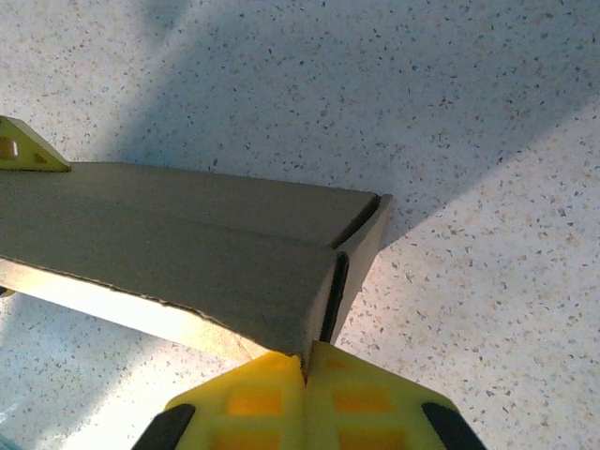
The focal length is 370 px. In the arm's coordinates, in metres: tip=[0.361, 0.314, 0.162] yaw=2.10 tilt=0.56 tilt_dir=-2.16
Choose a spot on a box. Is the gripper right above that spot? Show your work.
Box: at (236, 267)
Going straight down, the gripper lands at: (368, 291)
Offset right in the image ≈ -0.023 m
Offset up in the image ≈ 0.024 m
Image right, in the arm's axes = (cos(yaw), sin(yaw)) = (cos(2.10), sin(2.10)) = (-0.505, 0.863)
Image up, in the arm's axes = (-sin(yaw), cos(yaw)) = (-0.863, -0.505)
Move = offset right × image right + offset up × image up = -0.023 × (-0.505, 0.863) + 0.024 × (-0.863, -0.505) = (-0.009, -0.032) m
Target = tip + move = (0.361, 0.314) + (-0.009, -0.032) = (0.352, 0.282) m
Distance to move = √((-0.009)² + (-0.032)²) = 0.033 m
Lined up (within 0.02 m)? 0.033 ≥ 0.02, so no
